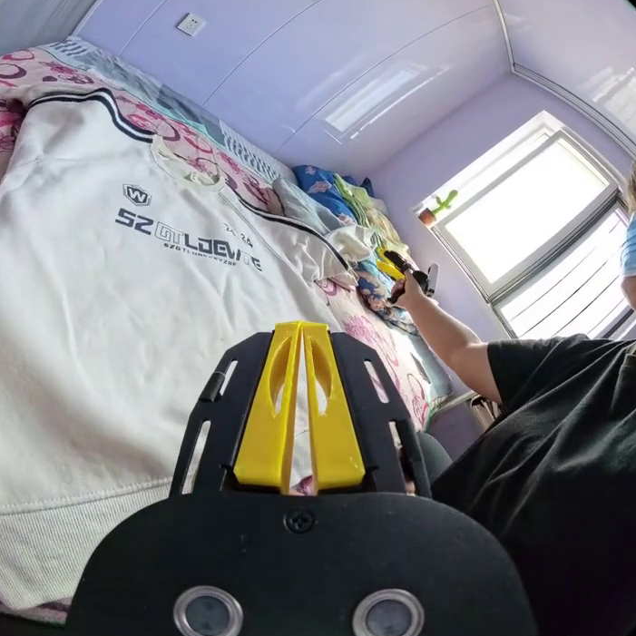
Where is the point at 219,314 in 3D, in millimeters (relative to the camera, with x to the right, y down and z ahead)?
(-154, -6, 381)

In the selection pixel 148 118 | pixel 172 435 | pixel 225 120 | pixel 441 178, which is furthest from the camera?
pixel 441 178

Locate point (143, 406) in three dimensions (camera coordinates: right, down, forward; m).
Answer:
(-0.166, 0.084, 0.200)

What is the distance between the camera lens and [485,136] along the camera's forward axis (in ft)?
5.480

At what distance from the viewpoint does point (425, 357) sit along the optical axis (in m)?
1.601

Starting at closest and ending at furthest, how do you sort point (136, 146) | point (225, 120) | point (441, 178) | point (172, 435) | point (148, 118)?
point (172, 435) → point (136, 146) → point (148, 118) → point (225, 120) → point (441, 178)

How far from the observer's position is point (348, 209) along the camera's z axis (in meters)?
1.612

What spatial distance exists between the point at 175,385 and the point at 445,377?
1.814m

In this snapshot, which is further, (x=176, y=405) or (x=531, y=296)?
(x=531, y=296)

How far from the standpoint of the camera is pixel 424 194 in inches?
78.80

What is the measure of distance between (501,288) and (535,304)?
0.384 meters

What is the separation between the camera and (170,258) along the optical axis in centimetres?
36.5

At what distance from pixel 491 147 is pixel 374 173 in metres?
1.156

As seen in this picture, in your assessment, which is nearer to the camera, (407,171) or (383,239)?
(383,239)

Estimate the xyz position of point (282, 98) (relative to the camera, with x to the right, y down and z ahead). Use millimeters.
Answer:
(-231, -1540, 1393)

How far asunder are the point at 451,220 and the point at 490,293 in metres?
0.698

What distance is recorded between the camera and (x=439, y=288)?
6.158 ft

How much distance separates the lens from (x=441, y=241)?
195.9 centimetres

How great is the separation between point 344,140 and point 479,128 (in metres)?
1.300

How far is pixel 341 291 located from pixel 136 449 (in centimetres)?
96.5

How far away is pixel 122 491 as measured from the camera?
137 mm

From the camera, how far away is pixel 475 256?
5.972 feet

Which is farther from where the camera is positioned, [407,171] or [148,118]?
[407,171]
